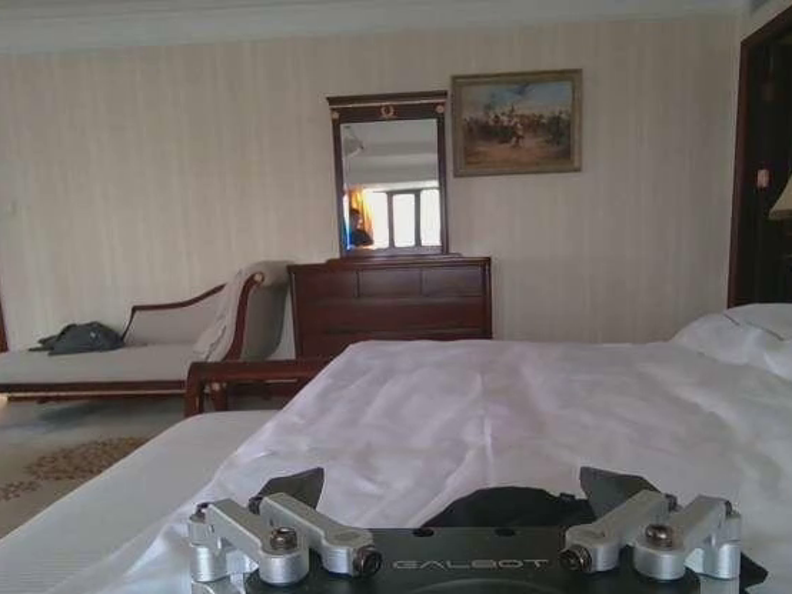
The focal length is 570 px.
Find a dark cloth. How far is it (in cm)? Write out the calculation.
Pixel: (75, 339)
Opposite edges: (39, 341), (119, 334)
Size in the image = √((119 − 39)² + (341 − 334)²) = 80 px
Physical size ≈ 47.6 cm
Depth = focal length × physical size / size in the image = 570 × 47.6 / 80 = 339.1 cm
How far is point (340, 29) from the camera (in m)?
3.36
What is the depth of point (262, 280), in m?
2.92
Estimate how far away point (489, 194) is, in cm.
349.1
